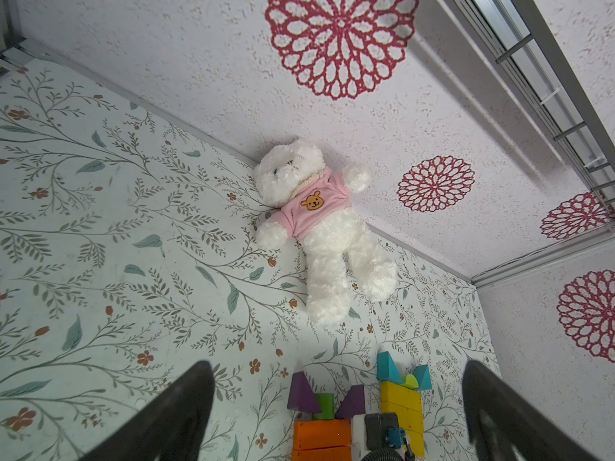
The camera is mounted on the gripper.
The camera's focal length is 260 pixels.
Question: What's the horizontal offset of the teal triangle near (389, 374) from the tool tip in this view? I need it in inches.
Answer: 3.2 right

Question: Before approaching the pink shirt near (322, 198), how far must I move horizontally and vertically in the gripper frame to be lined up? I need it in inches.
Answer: 1.4 left and 2.9 down

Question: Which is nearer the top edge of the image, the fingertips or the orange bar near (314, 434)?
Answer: the fingertips

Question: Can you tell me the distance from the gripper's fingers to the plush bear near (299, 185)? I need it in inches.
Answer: 14.7

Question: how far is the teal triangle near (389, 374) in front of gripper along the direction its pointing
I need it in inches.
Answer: 9.0

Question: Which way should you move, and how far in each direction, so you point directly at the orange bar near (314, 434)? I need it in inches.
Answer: 1.4 left and 11.8 down

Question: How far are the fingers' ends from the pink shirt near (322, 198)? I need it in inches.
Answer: 14.4

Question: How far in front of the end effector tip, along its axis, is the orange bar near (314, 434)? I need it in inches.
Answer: 5.1

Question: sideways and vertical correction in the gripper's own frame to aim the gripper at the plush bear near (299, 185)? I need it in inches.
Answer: 2.9 left and 2.1 down

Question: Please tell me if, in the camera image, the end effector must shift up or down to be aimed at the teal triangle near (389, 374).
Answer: down

